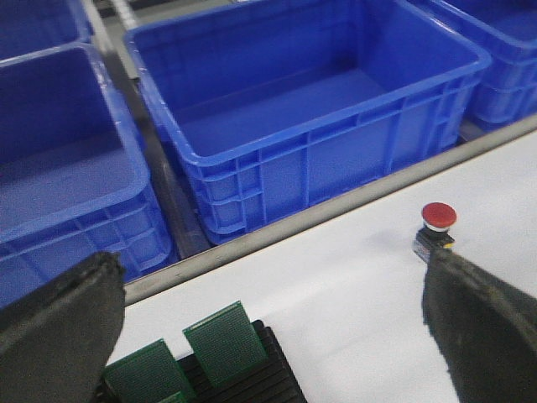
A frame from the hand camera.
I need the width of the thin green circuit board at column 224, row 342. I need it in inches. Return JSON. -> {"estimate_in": 2.3}
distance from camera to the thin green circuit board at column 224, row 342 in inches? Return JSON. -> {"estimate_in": 15.5}
